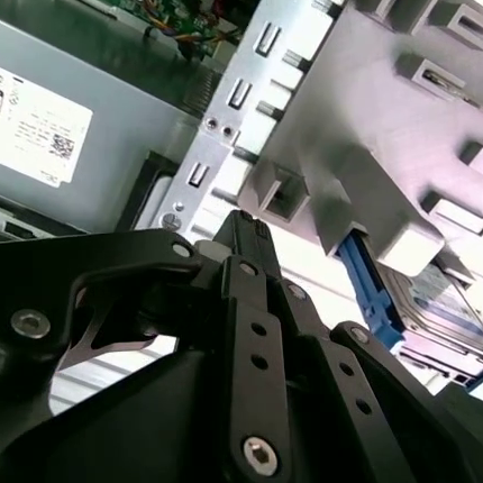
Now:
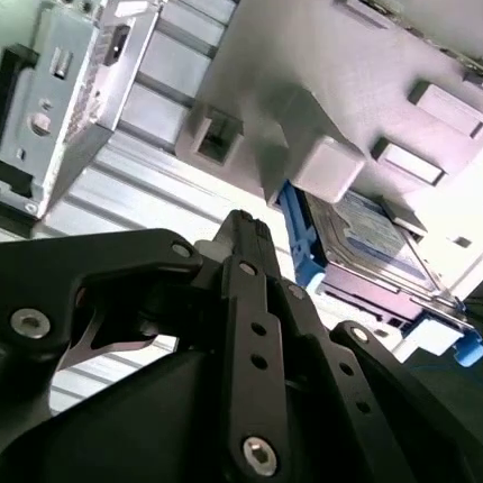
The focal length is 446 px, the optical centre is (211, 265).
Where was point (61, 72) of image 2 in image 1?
[196, 181]
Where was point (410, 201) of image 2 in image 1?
[455, 248]
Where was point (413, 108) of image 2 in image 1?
[465, 167]
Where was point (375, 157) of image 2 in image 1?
[427, 211]
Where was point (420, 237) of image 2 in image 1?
[468, 285]
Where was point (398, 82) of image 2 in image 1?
[450, 143]
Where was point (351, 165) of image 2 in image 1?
[432, 246]
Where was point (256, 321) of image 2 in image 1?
on the gripper
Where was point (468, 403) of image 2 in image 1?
[478, 411]
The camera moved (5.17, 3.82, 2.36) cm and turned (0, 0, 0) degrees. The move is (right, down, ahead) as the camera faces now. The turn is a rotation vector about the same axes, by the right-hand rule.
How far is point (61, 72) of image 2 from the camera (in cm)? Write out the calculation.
Same point in image 1: (196, 181)
Lens distortion: small
With the camera's turn undone = (196, 181) rotated by (0, 0, 0) degrees = (196, 181)
Disparity in x = 196 - 61 = 135 px
Pixels from centre = 196 - 211 = -15 px
Depth = (focal length · move right - pixels from centre · move ahead) / disparity = (446 · 5.17 - (-15) · 2.36) / 135 = (2305.82 - (-35.4)) / 135 = 2341.22 / 135 = 17.3 cm
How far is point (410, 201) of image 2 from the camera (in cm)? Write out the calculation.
Same point in image 1: (455, 248)
Lens distortion: small
With the camera's turn undone = (455, 248) rotated by (0, 0, 0) degrees = (455, 248)
Disparity in y = 248 - 201 = 47 px
Pixels from centre = 248 - 265 = -17 px
Depth = (focal length · move down - pixels from centre · move ahead) / disparity = (446 · 3.82 - (-17) · 2.36) / 47 = (1703.72 - (-40.12)) / 47 = 1743.84 / 47 = 37.1 cm
